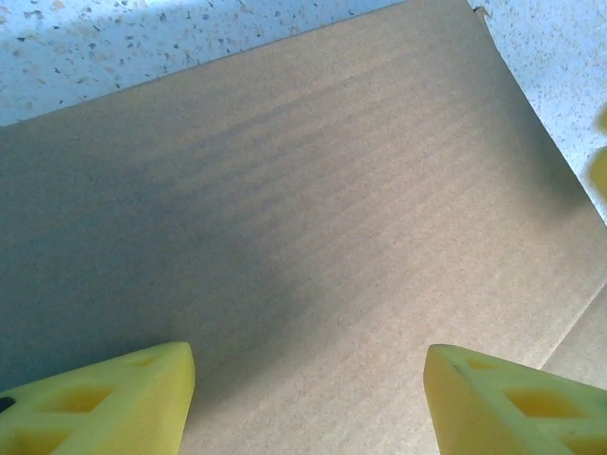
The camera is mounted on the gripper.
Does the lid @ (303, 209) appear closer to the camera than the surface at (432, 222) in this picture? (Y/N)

Y

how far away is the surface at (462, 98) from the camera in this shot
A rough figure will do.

Looks like 17 centimeters.

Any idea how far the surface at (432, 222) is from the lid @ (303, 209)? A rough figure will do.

Around 6 centimeters.

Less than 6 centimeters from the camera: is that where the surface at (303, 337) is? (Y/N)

N

